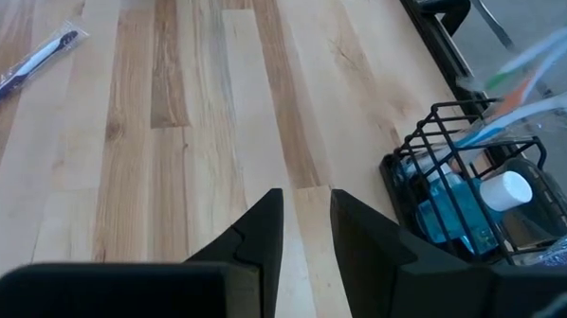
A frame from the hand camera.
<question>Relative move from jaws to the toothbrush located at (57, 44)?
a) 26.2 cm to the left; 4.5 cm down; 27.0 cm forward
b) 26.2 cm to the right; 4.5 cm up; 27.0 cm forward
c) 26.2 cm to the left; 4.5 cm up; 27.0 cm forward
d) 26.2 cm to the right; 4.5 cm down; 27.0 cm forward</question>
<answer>c)</answer>
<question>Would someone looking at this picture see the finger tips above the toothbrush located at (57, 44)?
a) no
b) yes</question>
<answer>a)</answer>
